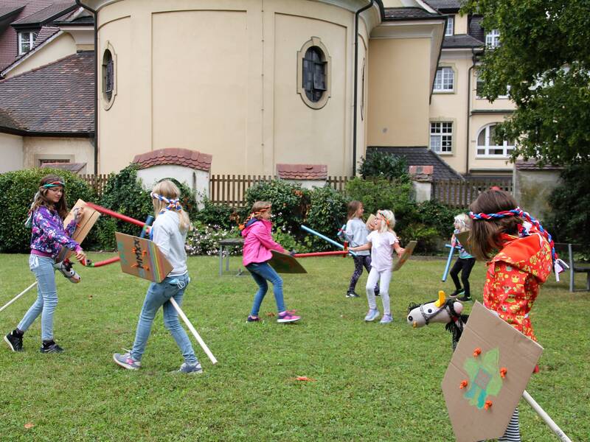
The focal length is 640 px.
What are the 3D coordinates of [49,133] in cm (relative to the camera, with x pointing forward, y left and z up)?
(2362, 906, 322)

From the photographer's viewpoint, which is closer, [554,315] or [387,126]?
[554,315]

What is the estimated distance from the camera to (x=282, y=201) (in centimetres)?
1788

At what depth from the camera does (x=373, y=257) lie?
895cm

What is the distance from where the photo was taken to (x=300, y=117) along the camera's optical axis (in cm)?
2081

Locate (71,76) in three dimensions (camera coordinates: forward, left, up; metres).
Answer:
(26.09, 9.07, 5.86)

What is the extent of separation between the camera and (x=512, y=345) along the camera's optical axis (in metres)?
3.24

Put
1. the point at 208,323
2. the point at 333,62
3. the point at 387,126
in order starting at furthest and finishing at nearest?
1. the point at 387,126
2. the point at 333,62
3. the point at 208,323

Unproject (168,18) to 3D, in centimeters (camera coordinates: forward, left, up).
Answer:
(2019, 398, 637)

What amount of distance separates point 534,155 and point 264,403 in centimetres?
1054

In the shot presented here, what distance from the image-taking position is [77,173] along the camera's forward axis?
20.0 metres

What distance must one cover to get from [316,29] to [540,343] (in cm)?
1559

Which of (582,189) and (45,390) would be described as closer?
(45,390)

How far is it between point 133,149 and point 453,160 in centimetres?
2817

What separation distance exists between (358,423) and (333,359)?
6.19 ft

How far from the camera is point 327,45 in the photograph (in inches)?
836

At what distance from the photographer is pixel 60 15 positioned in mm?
32688

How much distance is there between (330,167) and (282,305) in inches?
529

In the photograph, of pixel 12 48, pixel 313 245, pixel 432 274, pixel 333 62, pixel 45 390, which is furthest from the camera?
pixel 12 48

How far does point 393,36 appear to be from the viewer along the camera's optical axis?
26.4m

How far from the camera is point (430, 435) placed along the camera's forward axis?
471 centimetres

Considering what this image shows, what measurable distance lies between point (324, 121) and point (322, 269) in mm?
8105

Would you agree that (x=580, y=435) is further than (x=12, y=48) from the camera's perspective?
No
